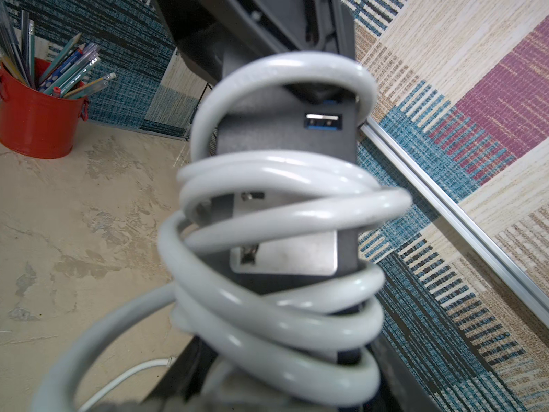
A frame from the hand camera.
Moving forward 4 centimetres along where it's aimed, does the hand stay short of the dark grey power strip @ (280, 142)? No.
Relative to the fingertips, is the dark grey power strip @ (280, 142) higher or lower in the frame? Higher.
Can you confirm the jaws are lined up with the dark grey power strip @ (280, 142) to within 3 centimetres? No.
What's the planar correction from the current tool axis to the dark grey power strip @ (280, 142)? 0.2 centimetres to the left, 6.9 centimetres up.
